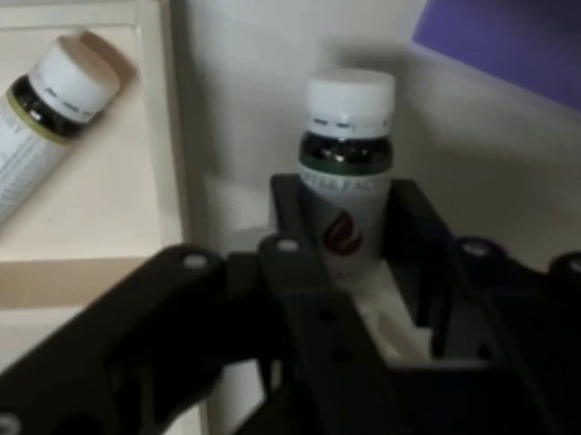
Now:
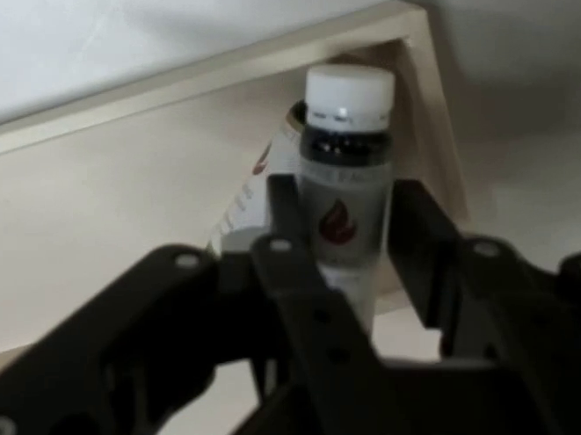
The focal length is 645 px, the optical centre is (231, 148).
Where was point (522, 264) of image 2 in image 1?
on the gripper
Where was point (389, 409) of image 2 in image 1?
on the gripper
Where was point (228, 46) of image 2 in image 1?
out of view
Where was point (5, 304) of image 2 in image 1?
out of view
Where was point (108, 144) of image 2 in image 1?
out of view
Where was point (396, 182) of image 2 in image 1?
on the gripper
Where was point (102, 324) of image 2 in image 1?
on the gripper
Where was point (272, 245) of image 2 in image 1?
on the gripper
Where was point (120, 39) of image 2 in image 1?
out of view
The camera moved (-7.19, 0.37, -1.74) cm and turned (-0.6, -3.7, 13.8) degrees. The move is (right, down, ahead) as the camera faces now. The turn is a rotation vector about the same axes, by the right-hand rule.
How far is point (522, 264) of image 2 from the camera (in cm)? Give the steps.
In image 1: it moves with the camera, so can't triangulate
Depth by eye ≈ 12.4 cm
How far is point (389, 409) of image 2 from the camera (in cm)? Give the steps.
In image 1: it moves with the camera, so can't triangulate
Depth by eye ≈ 7.7 cm
